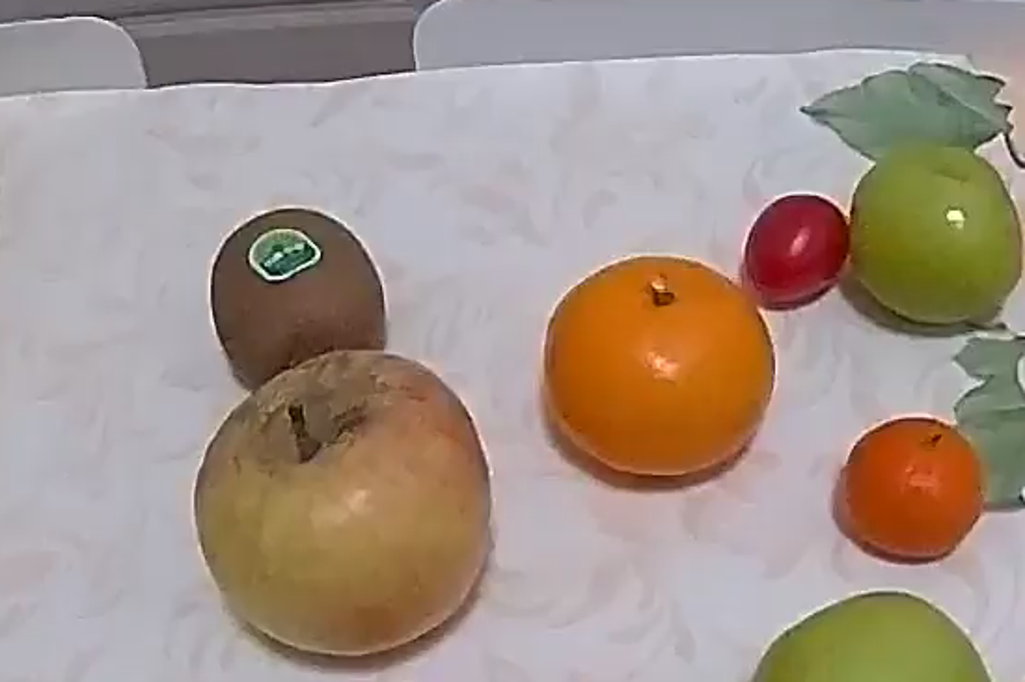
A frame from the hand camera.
From the camera's view, which of right or left makes the statement 'the tangerine at (x=656, y=343) lies to the ___ of the brown kiwi at (x=293, y=284)' untrue? Answer in JSON.
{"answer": "left"}
Which side of the brown kiwi at (x=293, y=284) needs a block so the tangerine at (x=656, y=343) can't slide sideways into it, right or left, from the camera's view? Answer in JSON.
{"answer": "right"}
